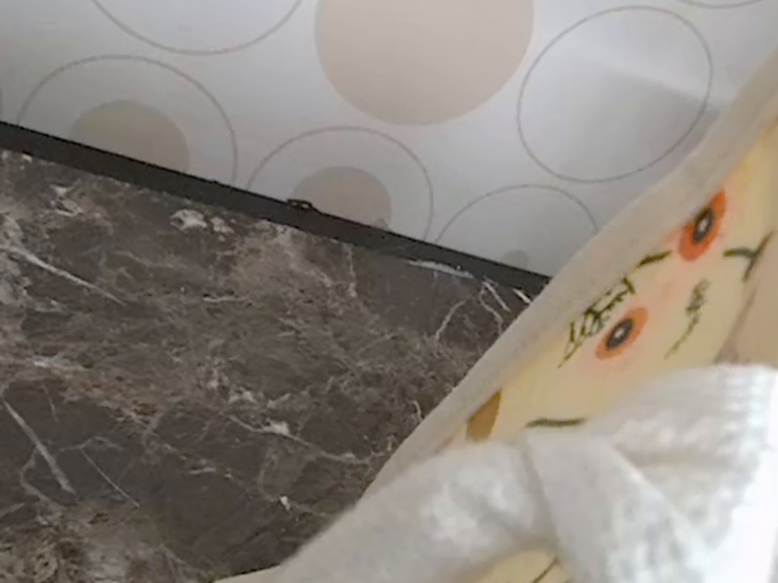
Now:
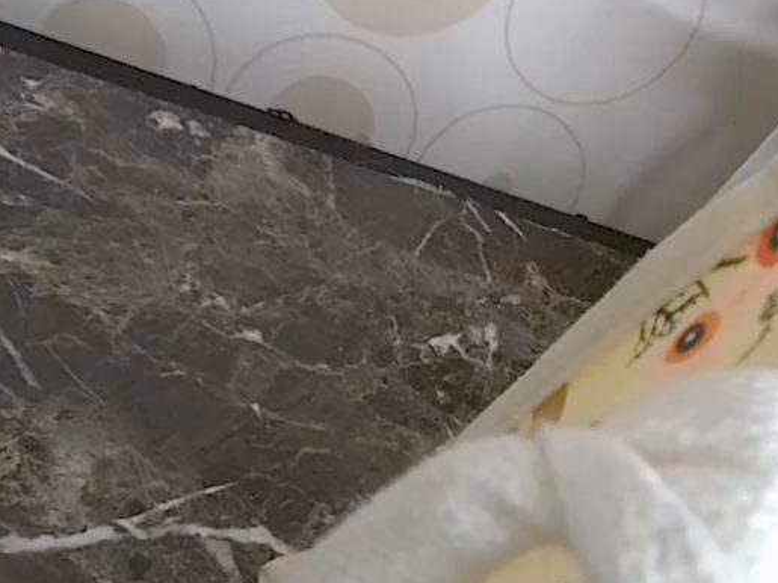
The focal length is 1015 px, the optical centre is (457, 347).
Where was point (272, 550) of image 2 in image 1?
out of view
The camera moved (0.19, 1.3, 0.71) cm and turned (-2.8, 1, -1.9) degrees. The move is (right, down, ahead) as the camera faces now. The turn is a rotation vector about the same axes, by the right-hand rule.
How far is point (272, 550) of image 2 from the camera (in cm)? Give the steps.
Match in image 1: out of view, so can't triangulate
Estimated depth ≈ 37.3 cm
